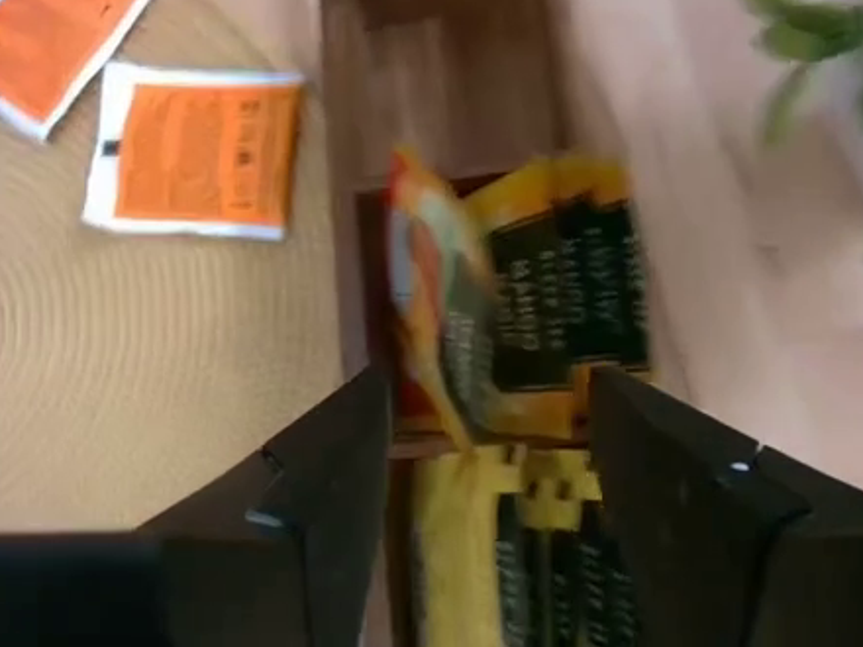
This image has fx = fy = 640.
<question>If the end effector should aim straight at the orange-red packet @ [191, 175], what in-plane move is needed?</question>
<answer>That's 0.106m left and 0.012m up.</answer>
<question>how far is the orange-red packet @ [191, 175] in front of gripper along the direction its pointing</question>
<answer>About 0.145m.</answer>
